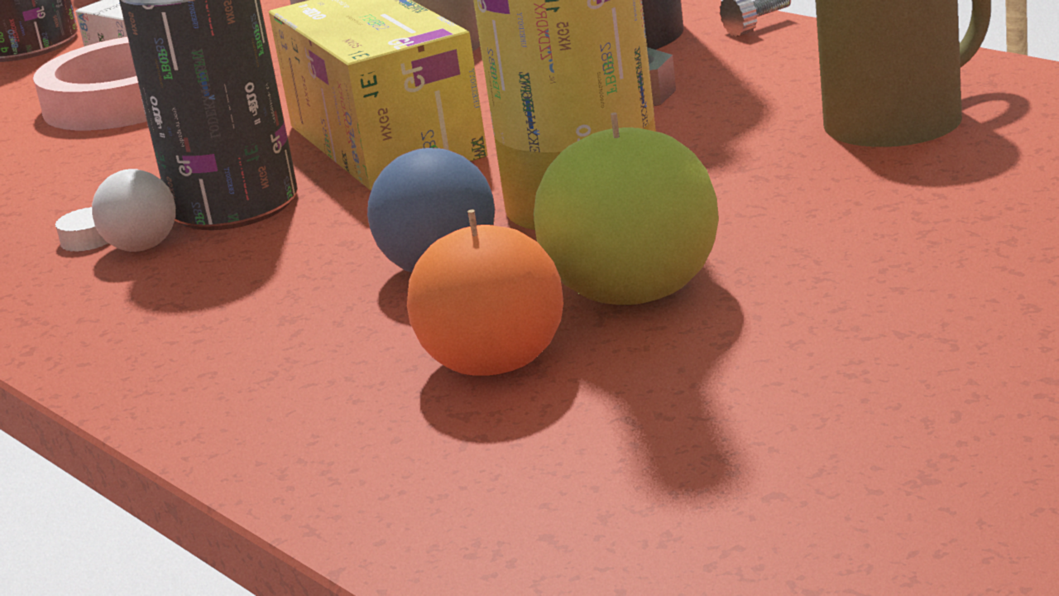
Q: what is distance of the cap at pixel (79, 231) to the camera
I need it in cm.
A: 91 cm.
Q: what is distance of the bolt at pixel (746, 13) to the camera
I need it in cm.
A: 107 cm.
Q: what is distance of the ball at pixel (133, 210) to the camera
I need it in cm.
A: 88 cm.
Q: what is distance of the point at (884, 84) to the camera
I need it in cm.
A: 89 cm.
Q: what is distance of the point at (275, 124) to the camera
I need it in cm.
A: 91 cm.
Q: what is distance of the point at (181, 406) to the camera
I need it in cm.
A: 75 cm.
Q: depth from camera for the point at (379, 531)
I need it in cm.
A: 65 cm.
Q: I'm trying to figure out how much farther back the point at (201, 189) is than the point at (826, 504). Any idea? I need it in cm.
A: 28 cm.
